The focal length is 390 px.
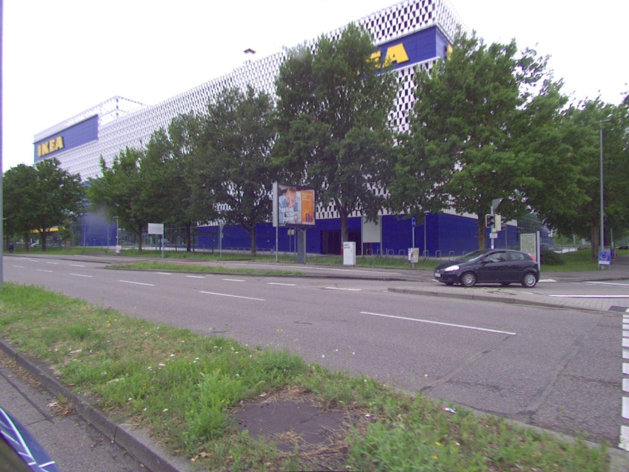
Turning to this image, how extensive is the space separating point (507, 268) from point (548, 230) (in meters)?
32.6

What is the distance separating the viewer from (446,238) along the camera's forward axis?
4341 cm

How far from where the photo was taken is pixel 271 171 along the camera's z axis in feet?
116

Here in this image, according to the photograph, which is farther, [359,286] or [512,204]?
[512,204]

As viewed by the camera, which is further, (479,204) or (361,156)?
(361,156)

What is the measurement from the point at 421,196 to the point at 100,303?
1000 inches

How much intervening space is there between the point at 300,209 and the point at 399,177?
7052mm

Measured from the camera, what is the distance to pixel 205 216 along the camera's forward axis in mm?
38192

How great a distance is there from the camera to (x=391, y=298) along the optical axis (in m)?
10.1

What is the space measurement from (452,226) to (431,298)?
1474 inches

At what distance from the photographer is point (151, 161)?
4567 cm

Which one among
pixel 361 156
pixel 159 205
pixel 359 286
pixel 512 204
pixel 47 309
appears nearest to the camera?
pixel 47 309

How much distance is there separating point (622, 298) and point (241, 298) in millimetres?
10376

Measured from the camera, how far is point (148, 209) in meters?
47.1

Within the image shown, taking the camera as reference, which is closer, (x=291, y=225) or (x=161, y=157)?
(x=291, y=225)

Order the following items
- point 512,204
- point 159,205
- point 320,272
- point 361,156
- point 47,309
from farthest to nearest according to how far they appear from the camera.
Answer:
point 159,205 > point 361,156 > point 512,204 > point 320,272 > point 47,309

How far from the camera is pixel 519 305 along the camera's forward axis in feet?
28.5

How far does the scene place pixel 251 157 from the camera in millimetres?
42001

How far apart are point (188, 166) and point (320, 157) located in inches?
655

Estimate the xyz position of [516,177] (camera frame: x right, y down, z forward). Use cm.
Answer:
(1141, -319, 2181)

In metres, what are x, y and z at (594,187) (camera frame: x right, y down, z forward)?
(23.00, -3.85, 31.49)

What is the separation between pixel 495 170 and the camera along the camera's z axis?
21615 millimetres

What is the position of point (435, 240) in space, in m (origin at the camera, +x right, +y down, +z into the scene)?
(12.99, 0.42, 41.54)
